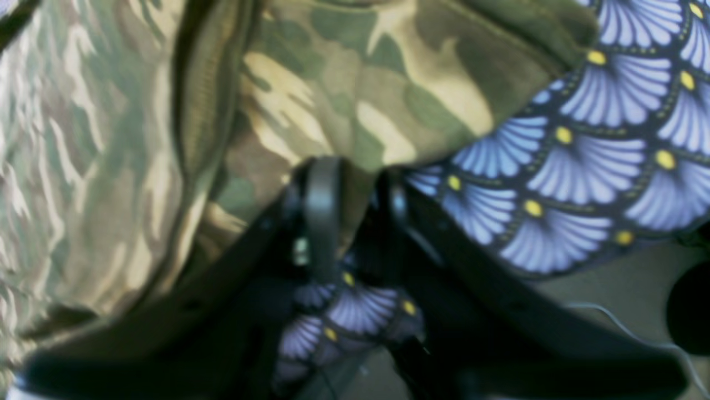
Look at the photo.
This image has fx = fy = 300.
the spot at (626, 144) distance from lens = 9.8cm
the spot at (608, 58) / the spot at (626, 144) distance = 2.9cm
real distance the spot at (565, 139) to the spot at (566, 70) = 2.2cm
